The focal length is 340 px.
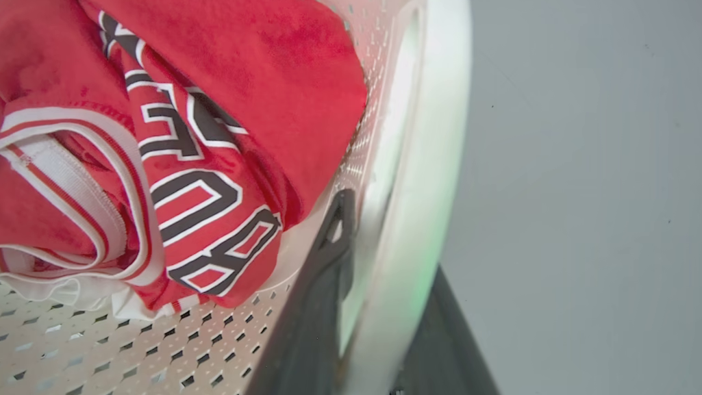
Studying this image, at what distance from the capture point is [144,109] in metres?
0.148

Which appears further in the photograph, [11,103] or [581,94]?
[581,94]

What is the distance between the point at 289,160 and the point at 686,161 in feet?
1.477

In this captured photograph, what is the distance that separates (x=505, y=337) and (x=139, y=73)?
38.7cm

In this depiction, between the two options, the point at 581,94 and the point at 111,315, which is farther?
the point at 581,94

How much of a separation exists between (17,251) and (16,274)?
0.012 metres

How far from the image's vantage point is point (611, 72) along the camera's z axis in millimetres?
378

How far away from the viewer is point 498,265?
1.160 feet

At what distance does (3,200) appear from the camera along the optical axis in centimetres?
16.9

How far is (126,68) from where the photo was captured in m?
0.150

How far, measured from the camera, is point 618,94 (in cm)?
36.9

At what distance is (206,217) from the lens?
153 mm

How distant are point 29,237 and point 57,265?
2.0cm

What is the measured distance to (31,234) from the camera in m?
0.171

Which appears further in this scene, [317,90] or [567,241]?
[567,241]

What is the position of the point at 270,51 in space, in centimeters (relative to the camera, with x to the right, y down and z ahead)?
(-3.9, -7.1, 16.1)

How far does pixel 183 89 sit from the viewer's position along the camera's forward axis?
150mm

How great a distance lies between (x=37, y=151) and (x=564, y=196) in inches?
16.78

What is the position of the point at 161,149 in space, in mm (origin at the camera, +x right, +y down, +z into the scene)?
(-83, -21, 148)

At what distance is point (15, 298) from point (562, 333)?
45.2 cm

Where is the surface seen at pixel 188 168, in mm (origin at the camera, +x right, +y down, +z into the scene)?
(-71, -13, 149)
